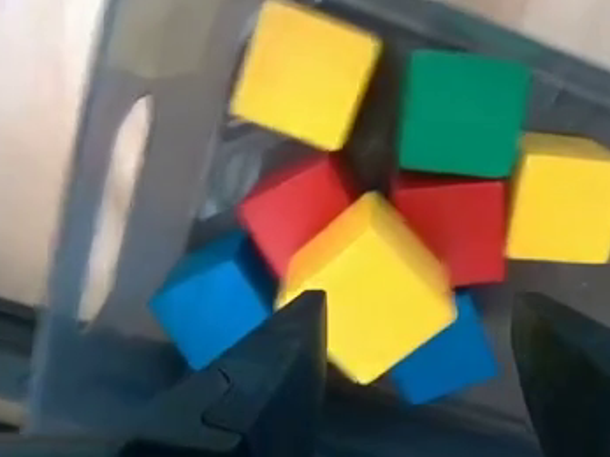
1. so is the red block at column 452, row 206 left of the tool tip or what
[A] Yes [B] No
[B] No
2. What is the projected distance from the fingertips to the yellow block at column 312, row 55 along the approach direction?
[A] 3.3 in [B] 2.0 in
[B] 2.0 in
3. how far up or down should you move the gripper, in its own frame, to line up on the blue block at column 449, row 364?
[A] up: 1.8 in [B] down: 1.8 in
[B] down: 1.8 in
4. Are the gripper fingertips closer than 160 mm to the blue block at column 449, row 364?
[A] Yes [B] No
[A] Yes
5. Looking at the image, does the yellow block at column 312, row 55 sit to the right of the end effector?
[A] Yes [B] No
[B] No
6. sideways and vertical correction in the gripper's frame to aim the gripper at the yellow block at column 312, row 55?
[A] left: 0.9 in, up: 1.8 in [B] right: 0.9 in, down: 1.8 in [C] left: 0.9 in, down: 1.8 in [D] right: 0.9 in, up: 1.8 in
[A] left: 0.9 in, up: 1.8 in
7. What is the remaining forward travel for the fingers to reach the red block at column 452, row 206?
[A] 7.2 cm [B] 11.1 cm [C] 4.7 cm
[C] 4.7 cm
